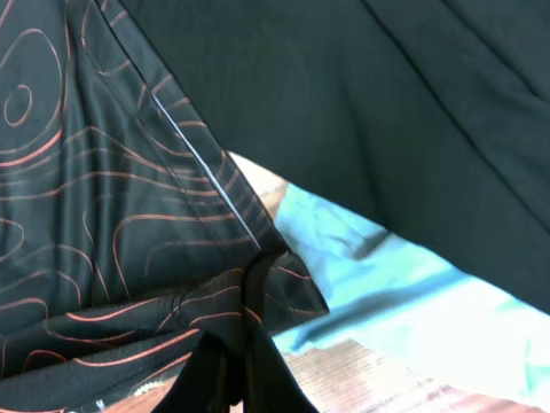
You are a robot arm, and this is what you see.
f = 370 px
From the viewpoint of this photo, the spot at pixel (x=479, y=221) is 19.4 cm away.
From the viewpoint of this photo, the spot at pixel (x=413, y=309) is 21.8 cm away.
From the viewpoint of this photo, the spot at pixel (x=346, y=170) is 20.0 cm away.
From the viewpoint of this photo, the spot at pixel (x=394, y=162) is 19.4 cm away.
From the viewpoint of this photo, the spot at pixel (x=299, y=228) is 21.2 cm away.
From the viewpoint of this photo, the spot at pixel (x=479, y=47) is 17.5 cm away.
